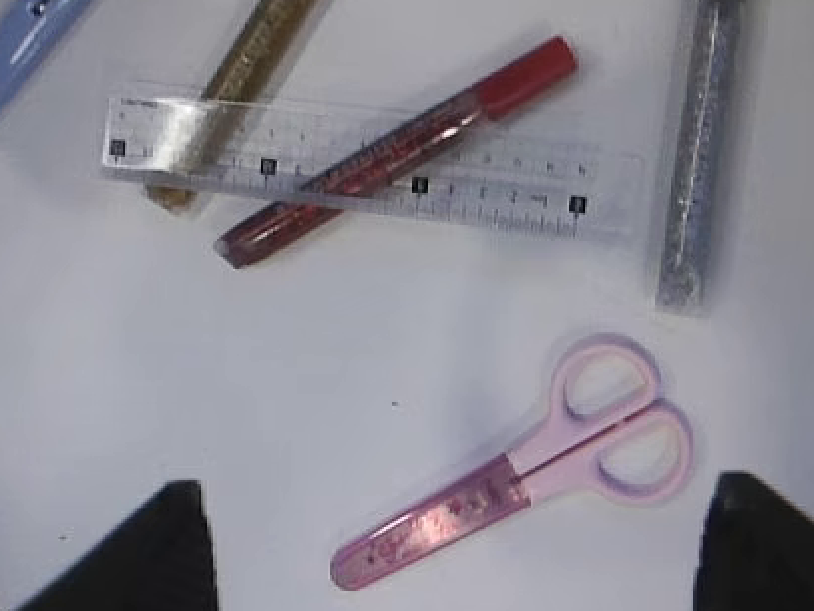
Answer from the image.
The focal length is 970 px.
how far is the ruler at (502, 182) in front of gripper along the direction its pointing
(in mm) 192 mm
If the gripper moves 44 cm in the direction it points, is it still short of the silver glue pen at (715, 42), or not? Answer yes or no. no
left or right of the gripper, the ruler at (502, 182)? right
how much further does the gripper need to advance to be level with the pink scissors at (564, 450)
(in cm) 16.1 cm
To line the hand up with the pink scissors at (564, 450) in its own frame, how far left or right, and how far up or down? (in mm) 39 mm right, 99 mm down
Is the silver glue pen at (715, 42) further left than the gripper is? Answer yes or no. no
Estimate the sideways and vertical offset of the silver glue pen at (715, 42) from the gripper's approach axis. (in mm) 86 mm right, 20 mm up
